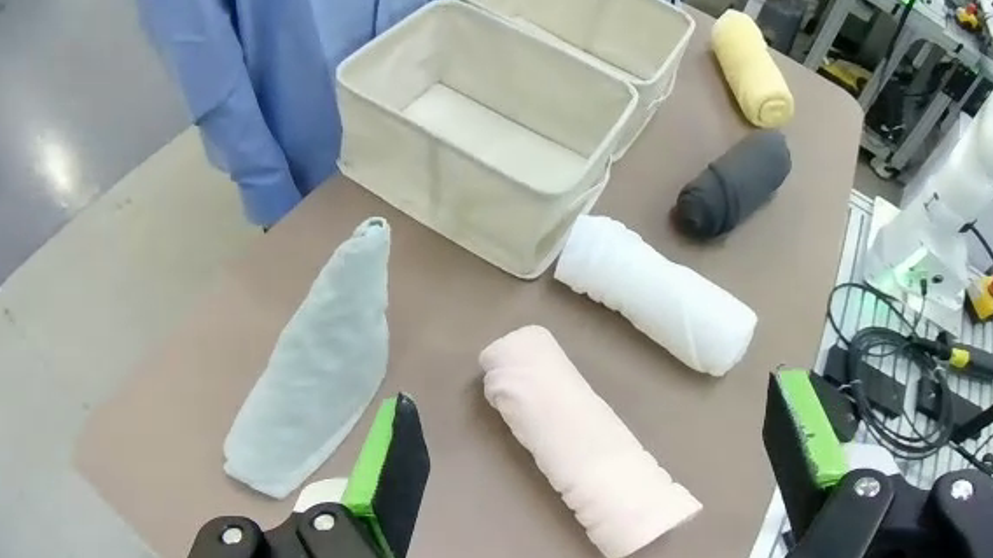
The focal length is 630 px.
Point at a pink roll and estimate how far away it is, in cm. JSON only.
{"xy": [624, 499], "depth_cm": 47.6}
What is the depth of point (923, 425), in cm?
80.9
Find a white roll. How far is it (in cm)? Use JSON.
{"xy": [679, 306], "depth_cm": 60.8}
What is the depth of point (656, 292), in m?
0.614
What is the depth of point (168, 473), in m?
0.470
